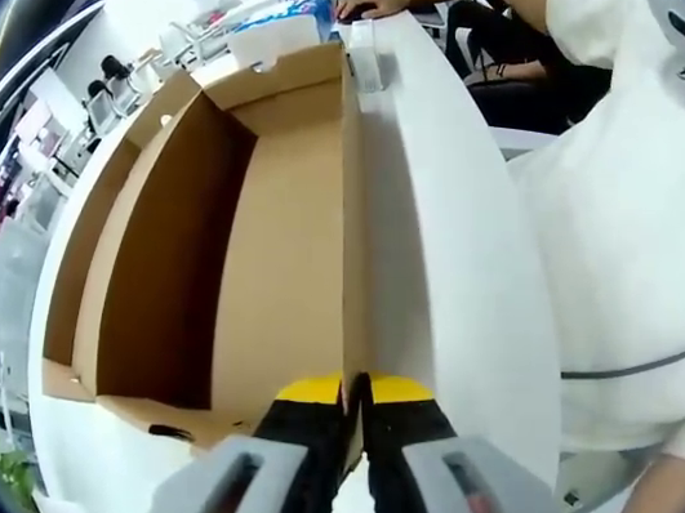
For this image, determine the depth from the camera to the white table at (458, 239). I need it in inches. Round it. 7 inches
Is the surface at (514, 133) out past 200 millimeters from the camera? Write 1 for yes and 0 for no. 1
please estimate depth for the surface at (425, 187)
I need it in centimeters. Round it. 21 centimeters
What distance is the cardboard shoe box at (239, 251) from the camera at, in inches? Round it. 9 inches
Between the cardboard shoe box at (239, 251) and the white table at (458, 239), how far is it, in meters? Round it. 0.17 meters
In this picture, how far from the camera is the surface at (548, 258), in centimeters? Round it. 15 centimeters
